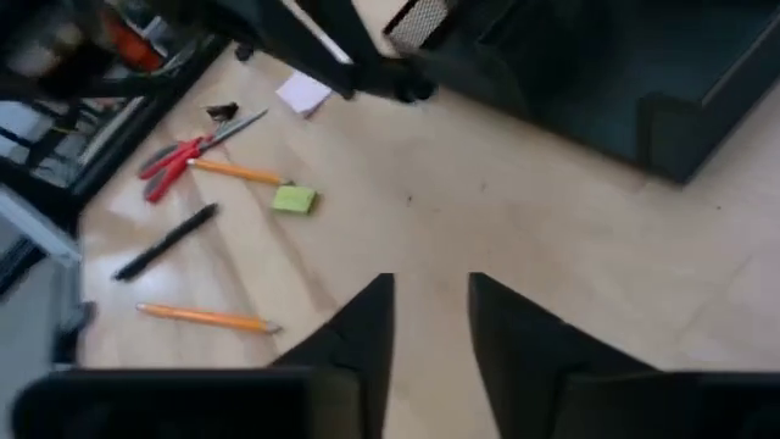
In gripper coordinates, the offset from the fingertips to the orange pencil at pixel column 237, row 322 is 0.117 m to the left, 0.104 m down and 0.133 m forward.
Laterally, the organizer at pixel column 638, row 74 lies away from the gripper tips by 0.114 m to the right.
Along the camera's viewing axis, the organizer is 0.198 m out.
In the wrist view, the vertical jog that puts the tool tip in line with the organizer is 0.056 m up.
